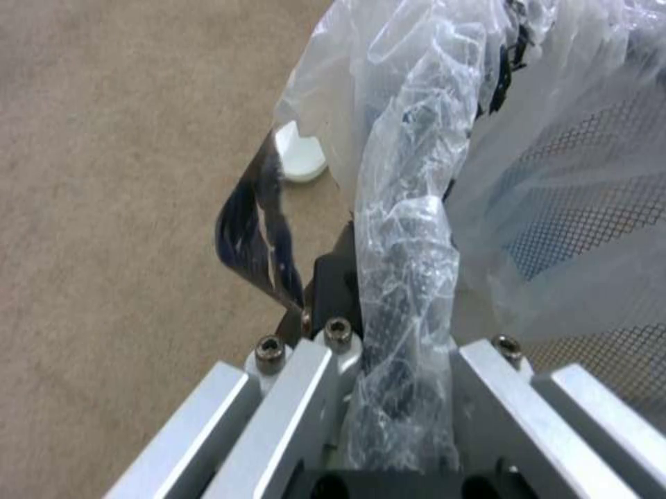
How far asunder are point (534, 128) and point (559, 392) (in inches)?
3.84

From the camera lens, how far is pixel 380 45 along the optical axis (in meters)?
0.114

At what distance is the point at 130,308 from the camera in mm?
454

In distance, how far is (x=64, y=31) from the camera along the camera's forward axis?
638 millimetres

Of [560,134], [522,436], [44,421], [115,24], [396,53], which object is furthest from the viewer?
[115,24]

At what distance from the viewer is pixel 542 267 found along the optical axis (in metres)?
0.209

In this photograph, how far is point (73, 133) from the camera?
549 millimetres

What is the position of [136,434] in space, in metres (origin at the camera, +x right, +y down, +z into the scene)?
(-0.232, 0.160, 0.395)

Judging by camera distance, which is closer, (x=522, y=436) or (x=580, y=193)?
(x=522, y=436)

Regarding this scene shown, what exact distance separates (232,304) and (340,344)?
1.380 ft

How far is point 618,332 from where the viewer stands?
7.72 inches

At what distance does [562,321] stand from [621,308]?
0.029m

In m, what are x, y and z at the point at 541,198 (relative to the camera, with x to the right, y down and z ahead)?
(0.115, -0.022, 0.190)

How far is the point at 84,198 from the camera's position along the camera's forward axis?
1.658ft

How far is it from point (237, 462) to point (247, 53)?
786 millimetres

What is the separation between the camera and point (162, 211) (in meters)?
0.528

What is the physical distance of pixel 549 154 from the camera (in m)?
0.174

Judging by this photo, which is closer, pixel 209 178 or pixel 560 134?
pixel 560 134

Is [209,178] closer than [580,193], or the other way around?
[580,193]

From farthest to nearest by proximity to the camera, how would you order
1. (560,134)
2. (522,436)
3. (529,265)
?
(529,265) → (560,134) → (522,436)

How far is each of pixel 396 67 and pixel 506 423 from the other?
3.30 inches

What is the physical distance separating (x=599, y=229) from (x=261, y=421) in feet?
0.660

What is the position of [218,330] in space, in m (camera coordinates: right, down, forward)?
(-0.160, 0.081, 0.470)
